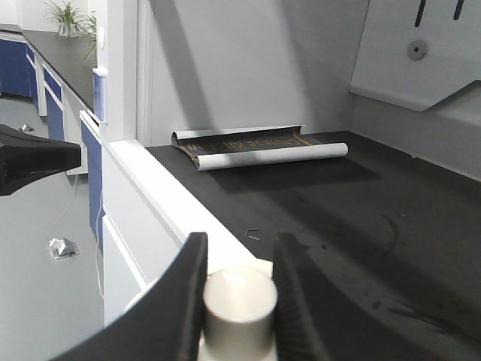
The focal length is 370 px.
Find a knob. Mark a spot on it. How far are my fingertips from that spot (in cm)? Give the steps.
Where the fingertips would meet: at (241, 262), depth: about 12.0 cm
Knob: at (240, 304), depth: about 10.6 cm
Ahead = object depth - fingertip depth = 10.6 - 12.0 = -1.4 cm
Right of the fingertips: about 0.0 cm
Down from the fingertips: about 0.8 cm
Straight-line distance = sqrt(ahead^2 + right^2 + down^2) = sqrt((-1.4)^2 + 0.0^2 + 0.8^2) = 1.6 cm
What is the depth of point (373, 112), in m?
1.170
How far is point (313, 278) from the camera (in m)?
0.089
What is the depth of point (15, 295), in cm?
154.5
